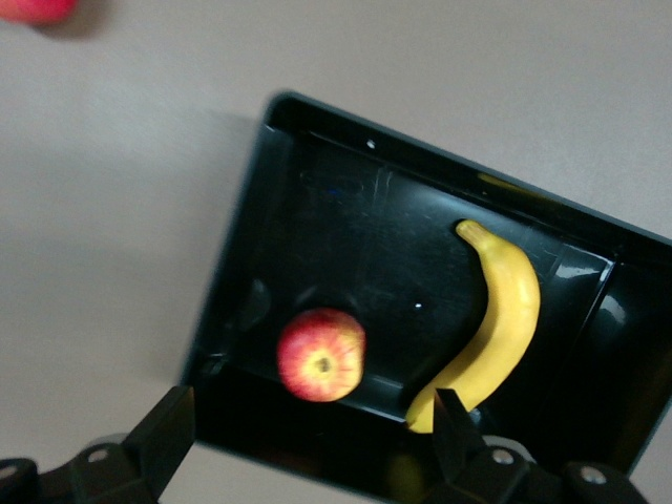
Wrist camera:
What's the apple seen at (322, 355)'s width, in cm? A rough figure will do.
roughly 7 cm
